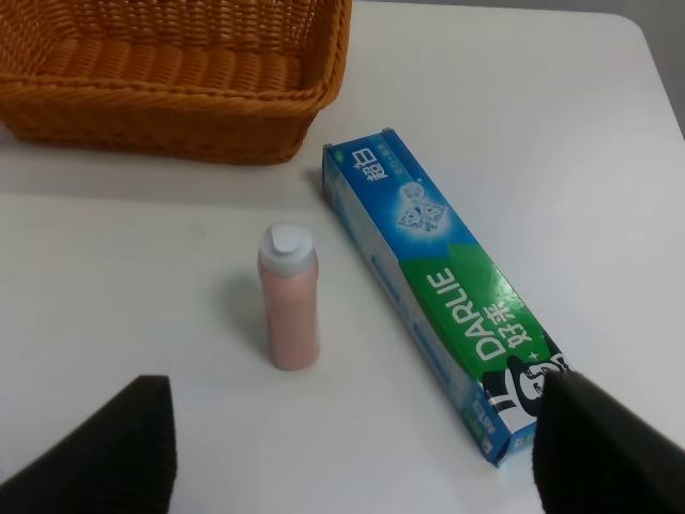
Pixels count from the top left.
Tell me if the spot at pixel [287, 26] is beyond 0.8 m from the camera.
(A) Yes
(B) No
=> B
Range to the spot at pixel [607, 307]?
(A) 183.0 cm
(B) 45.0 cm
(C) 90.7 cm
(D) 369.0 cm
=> B
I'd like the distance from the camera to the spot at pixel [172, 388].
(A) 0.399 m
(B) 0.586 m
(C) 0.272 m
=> A
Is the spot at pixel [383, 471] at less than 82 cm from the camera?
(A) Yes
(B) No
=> A
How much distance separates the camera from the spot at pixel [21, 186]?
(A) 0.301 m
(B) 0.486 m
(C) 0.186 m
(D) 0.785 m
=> B
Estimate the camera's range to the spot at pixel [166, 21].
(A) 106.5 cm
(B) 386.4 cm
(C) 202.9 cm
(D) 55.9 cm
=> D
